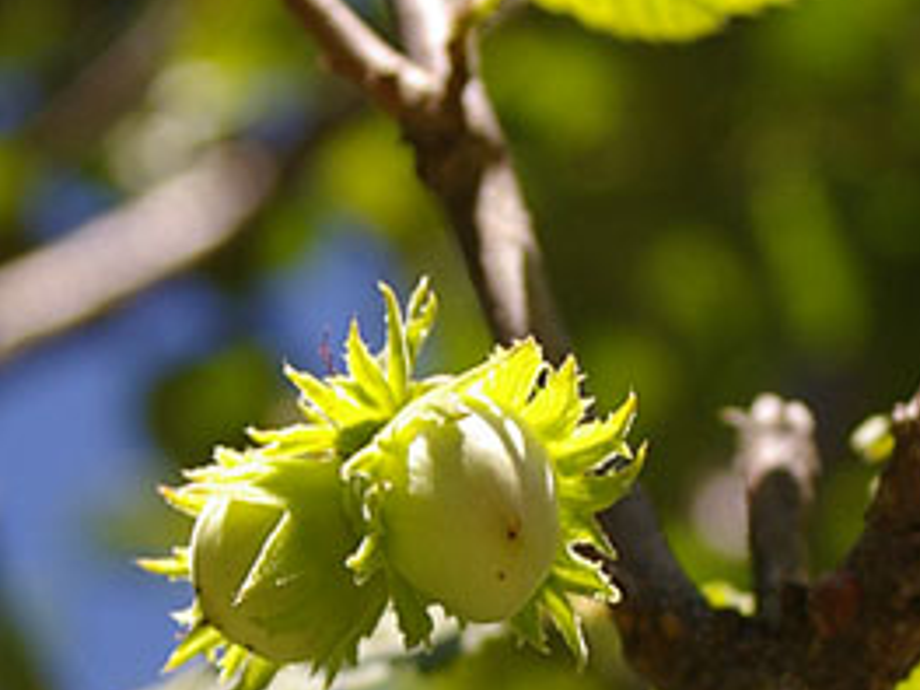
Query: What's the z-distance of the point at (473, 173) from the camera (m)? Format: JSON
Result: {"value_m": 0.381}
Query: Quick one: depth of the unripe nut at (470, 513) (m)? Format: JSON
Result: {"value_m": 0.309}
Query: Judging from the image, how far is the point at (229, 576) from the unripe nut at (470, 513) (m)? Format: JSON
Result: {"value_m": 0.021}
Query: What's the distance to the point at (827, 614) from the camera position (m)? Format: JSON
Result: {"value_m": 0.341}
Query: How far back from the lens is the point at (229, 576) (m)? Format: JSON
Result: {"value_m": 0.320}
